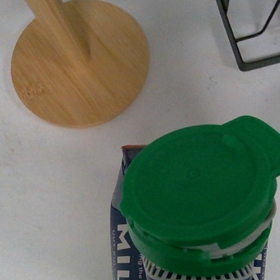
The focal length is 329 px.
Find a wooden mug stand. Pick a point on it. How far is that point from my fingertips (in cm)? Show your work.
Where the fingertips would meet: at (185, 231), depth: about 10.2 cm
Wooden mug stand: at (80, 63), depth: about 28.1 cm
Ahead = object depth - fingertip depth = 28.1 - 10.2 = 17.9 cm
Right of the fingertips: about -7.5 cm
Down from the fingertips: about -10.6 cm
Total distance = sqrt(ahead^2 + right^2 + down^2) = sqrt(17.9^2 + (-7.5)^2 + (-10.6)^2) = 22.1 cm
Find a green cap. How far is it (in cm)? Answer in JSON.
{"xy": [203, 181], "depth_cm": 6.4}
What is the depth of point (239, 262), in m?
0.062
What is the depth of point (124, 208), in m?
0.064
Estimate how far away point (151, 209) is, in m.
0.062
